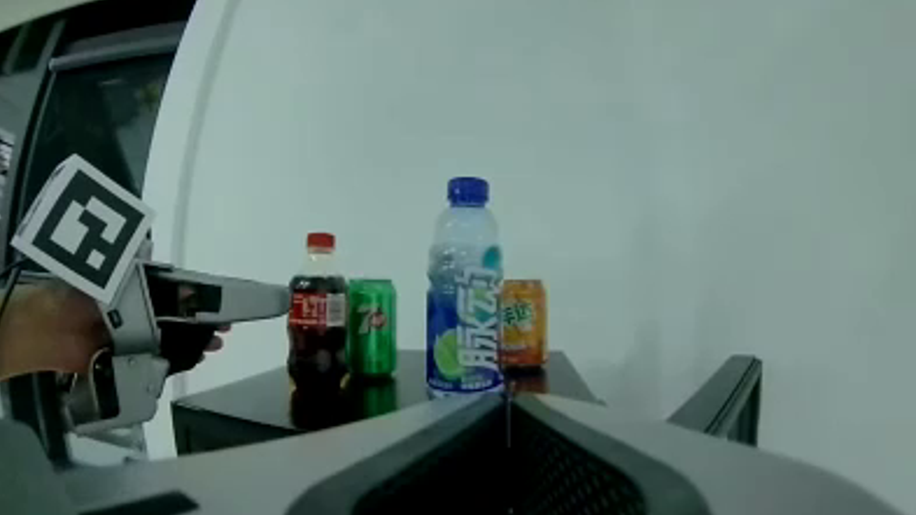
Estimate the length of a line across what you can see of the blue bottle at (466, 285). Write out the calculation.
True span ≈ 6.3 cm
Edge pixels: (427, 285), (499, 285)
Span in the image = 499 - 427 = 72 px
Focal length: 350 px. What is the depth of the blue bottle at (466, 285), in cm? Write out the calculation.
Distance from the camera = focal length × true span / span in the image = 350 × 6.3 / 72 = 30.6 cm
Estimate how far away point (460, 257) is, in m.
0.298
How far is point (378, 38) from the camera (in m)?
0.702
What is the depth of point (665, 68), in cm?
67.2
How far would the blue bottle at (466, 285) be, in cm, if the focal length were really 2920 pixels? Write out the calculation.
Distance from the camera = focal length × true span / span in the image = 2920 × 6.3 / 72 = 255.5 cm
